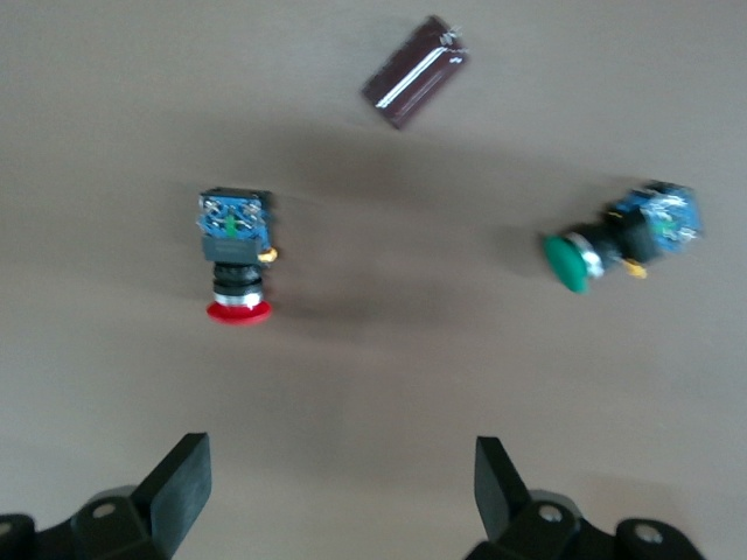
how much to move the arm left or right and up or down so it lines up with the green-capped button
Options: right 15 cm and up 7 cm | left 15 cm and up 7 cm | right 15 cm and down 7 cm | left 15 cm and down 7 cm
right 15 cm and up 7 cm
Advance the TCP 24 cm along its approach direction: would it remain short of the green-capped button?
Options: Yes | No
No
